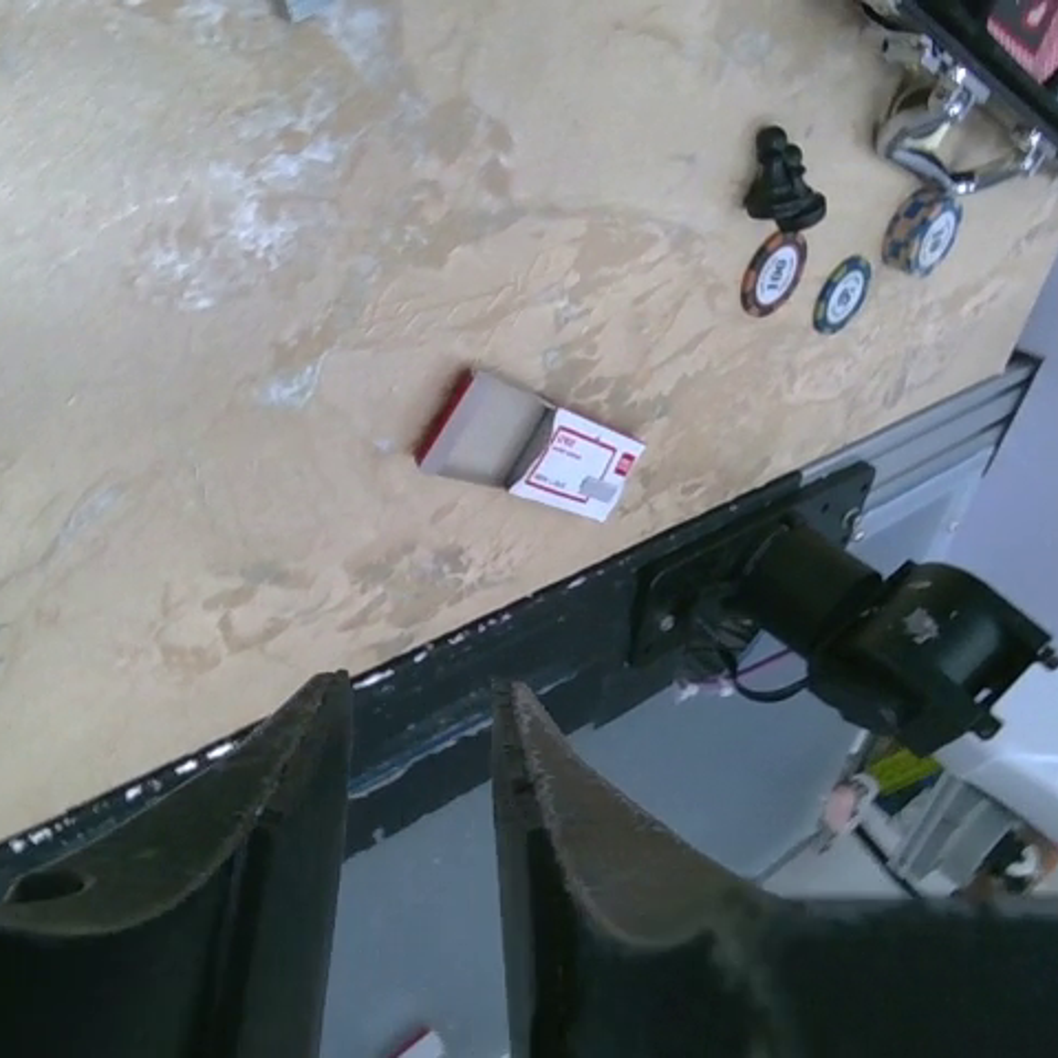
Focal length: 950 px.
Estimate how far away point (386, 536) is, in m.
0.355
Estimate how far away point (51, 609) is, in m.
0.280
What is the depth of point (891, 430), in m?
0.591
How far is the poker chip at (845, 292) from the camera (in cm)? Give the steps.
Actual size ~ 3.9 cm
Endpoints: (824, 334), (862, 259)
Size in the image = sqrt((862 - 824)**2 + (334 - 259)**2) = 84 px
Distance from the camera = focal length * actual size / size in the image = 950 * 3.9 / 84 = 44.1 cm
